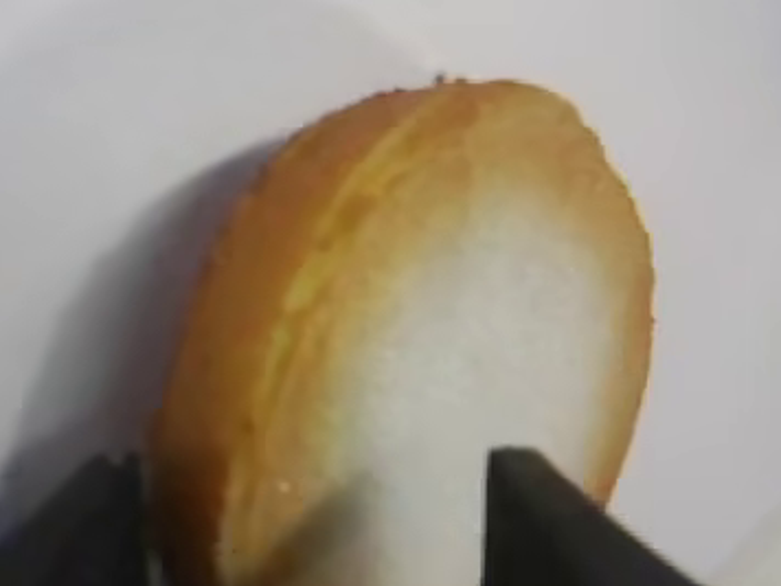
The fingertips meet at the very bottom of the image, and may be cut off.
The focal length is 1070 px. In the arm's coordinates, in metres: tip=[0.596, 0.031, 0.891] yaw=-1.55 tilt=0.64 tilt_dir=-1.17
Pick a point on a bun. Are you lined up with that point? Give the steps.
Bun: pixel (413, 398)
Where the gripper would land if lowered vertically: (314, 571)
Error right in the picture ≈ 0.013 m
Error up in the picture ≈ 0.018 m
Picture right, in the arm's axes = (cos(yaw), sin(yaw)) = (cos(-1.55), sin(-1.55)) = (0.021, -1.000)
Picture up, in the arm's axes = (-sin(yaw), cos(yaw)) = (1.000, 0.021)
Move = error right × picture right + error up × picture up = 0.013 × (0.021, -1.000) + 0.018 × (1.000, 0.021) = (0.018, -0.013) m
Goal = tip + move = (0.596, 0.031) + (0.018, -0.013) = (0.614, 0.018) m
Distance to move = √(0.018² + (-0.013)²) = 0.022 m
Lined up (within 0.02 m)? 0.022 ≥ 0.02, so no
